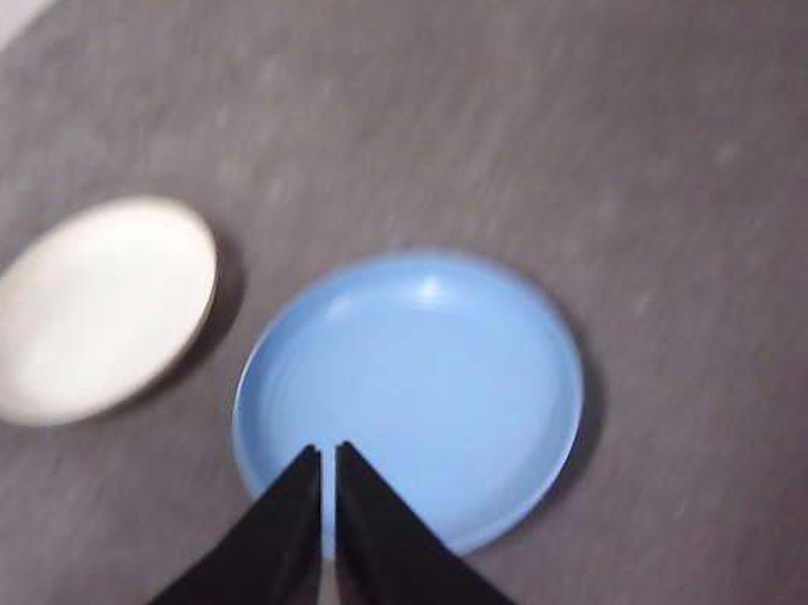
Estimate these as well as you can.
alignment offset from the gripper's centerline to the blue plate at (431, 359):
Right: 6.5 centimetres / down: 11.7 centimetres
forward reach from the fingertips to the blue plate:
28.1 centimetres
